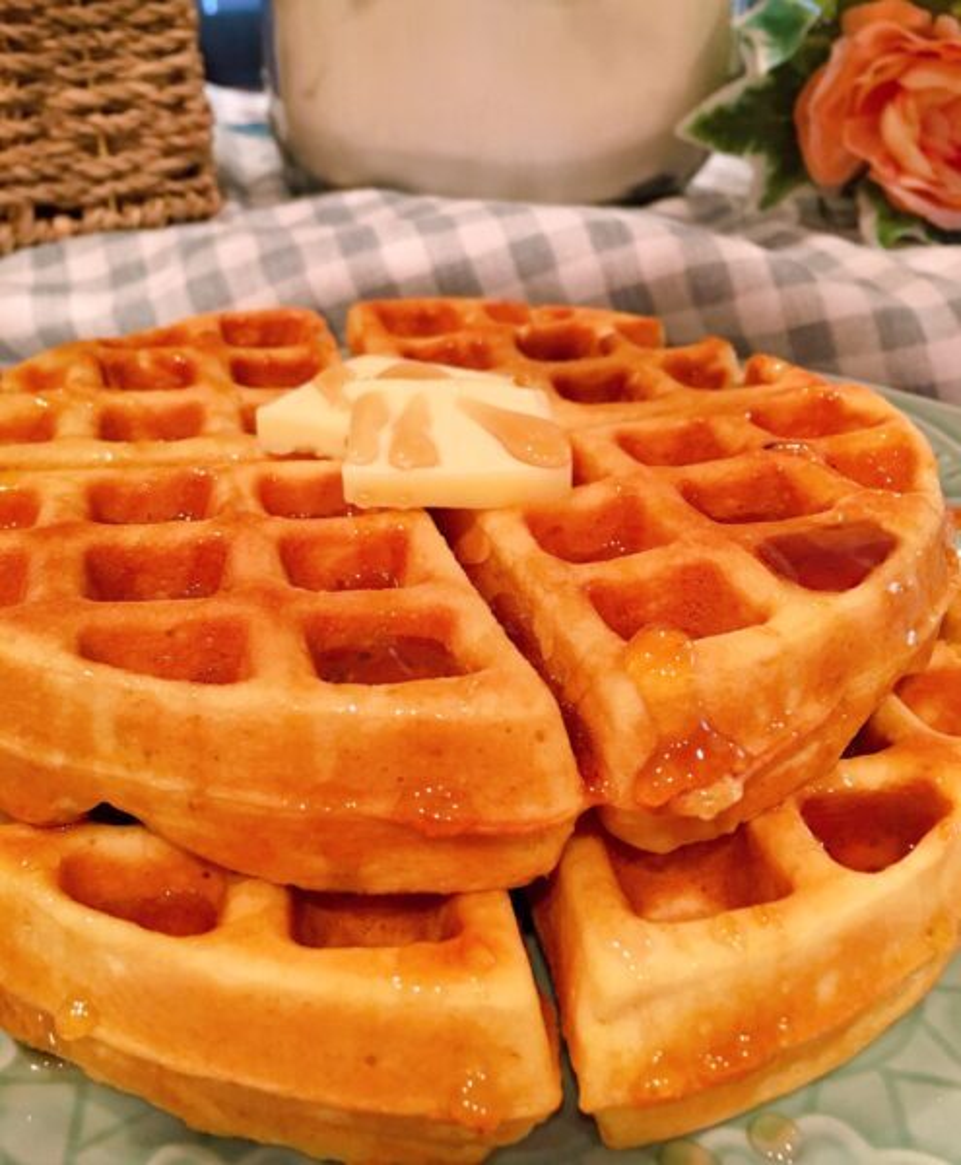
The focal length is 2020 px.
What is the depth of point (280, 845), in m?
0.30
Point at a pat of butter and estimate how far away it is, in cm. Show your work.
Pixel: (336, 399)
Edges: (257, 433), (511, 381)
Span in pixels = sqrt((511 - 257)**2 + (433 - 381)**2) = 259 px
Real span ~ 4.6 cm
Distance = focal length * real span / span in pixels = 2020 * 4.6 / 259 = 35.9 cm
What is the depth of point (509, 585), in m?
0.33
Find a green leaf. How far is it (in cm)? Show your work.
Pixel: (763, 119)
Edges: (744, 156), (818, 30)
Span in pixels = sqrt((818 - 744)**2 + (156 - 30)**2) = 146 px
Real span ~ 3.8 cm
Distance = focal length * real span / span in pixels = 2020 * 3.8 / 146 = 52.6 cm
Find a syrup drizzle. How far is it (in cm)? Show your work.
Pixel: (680, 727)
Edges: (651, 628), (705, 814)
Span in pixels = sqrt((705 - 651)**2 + (814 - 628)**2) = 194 px
Real span ~ 2.9 cm
Distance = focal length * real span / span in pixels = 2020 * 2.9 / 194 = 30.2 cm
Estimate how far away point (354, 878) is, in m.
0.30
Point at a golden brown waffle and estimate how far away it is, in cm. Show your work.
Pixel: (550, 350)
Edges: (348, 319), (740, 381)
Span in pixels = sqrt((740 - 348)**2 + (381 - 319)**2) = 397 px
Real span ~ 8.1 cm
Distance = focal length * real span / span in pixels = 2020 * 8.1 / 397 = 41.2 cm
